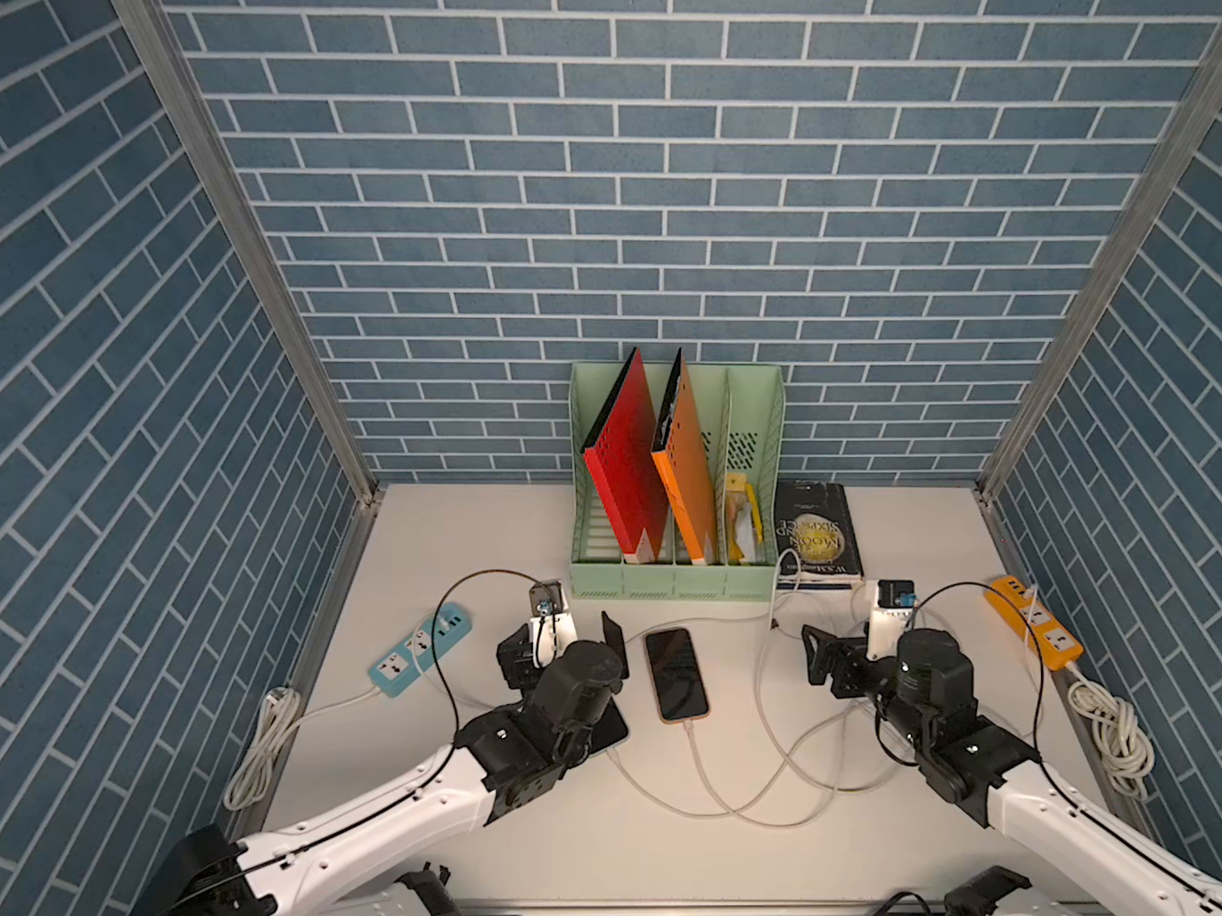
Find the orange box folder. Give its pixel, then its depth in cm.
(679, 452), 87.4 cm
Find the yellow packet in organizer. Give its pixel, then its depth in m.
(743, 523), 1.118 m
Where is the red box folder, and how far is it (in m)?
(623, 459), 0.860 m
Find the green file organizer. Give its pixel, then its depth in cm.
(737, 411), 105.7 cm
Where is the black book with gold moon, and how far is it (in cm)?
(812, 519), 114.8 cm
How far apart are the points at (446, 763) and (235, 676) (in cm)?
52.2
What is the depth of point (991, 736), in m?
0.621
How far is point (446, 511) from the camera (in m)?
1.207
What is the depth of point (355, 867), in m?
0.465
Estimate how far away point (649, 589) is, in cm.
105.6
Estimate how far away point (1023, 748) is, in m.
0.602
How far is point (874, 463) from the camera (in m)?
1.251
